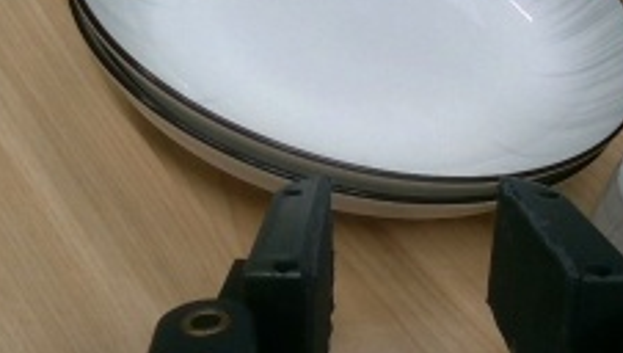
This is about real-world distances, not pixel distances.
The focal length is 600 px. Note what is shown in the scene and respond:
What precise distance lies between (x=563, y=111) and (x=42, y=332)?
0.528ft

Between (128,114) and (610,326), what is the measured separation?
149 mm

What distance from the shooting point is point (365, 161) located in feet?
0.572

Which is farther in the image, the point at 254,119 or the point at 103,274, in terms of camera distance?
the point at 254,119

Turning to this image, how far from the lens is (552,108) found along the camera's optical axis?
0.193 meters

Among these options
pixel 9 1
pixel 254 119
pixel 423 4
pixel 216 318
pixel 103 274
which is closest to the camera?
pixel 216 318

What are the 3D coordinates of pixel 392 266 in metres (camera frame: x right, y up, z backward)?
(0.022, -0.025, -0.162)

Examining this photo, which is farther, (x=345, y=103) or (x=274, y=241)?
(x=345, y=103)

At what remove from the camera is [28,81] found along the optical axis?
0.605 ft

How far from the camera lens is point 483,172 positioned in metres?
0.166

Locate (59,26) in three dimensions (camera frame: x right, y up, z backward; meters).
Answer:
(-0.082, 0.049, -0.203)

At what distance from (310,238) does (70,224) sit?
9.4 cm

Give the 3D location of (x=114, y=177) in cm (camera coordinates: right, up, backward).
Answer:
(-5.3, -0.1, -16.6)

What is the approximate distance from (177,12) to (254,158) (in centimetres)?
8.2

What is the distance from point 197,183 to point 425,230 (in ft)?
0.218

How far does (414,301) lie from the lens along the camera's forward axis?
0.156 m

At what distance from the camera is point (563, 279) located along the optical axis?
2.80 inches

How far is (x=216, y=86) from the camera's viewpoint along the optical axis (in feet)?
0.594

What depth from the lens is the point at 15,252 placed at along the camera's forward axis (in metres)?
0.146

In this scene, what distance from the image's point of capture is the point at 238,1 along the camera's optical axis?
211 millimetres

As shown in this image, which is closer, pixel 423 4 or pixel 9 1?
pixel 9 1

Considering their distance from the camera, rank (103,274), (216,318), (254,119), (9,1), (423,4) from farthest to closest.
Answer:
(423,4) > (9,1) > (254,119) > (103,274) > (216,318)

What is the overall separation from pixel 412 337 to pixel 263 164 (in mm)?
58
